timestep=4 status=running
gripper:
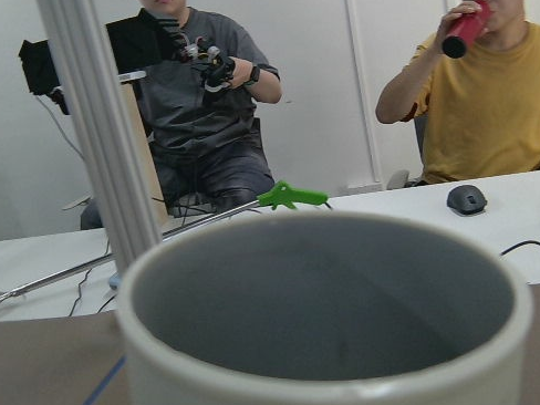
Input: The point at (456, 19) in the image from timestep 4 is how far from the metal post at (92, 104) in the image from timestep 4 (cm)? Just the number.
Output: 101.3
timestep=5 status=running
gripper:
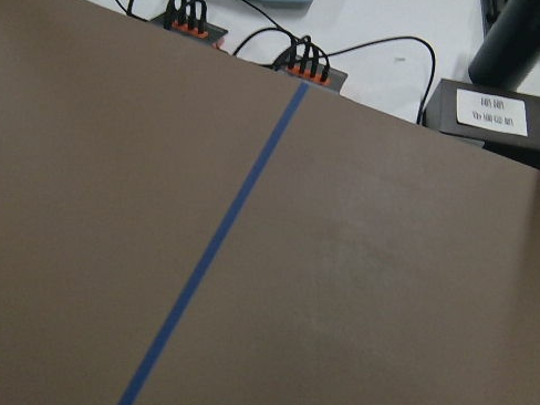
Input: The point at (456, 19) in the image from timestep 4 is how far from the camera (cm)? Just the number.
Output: 126.8
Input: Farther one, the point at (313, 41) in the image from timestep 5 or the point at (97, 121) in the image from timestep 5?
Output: point at (313, 41) in the image from timestep 5
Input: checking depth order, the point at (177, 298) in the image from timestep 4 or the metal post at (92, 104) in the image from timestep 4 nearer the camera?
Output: point at (177, 298) in the image from timestep 4
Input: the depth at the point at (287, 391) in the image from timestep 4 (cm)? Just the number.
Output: 7.2
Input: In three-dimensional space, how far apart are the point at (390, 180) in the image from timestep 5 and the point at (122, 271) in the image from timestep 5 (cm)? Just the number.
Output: 25.2
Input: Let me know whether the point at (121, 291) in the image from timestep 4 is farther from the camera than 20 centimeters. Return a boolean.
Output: False
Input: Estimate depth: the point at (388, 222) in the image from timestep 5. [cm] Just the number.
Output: 46.0
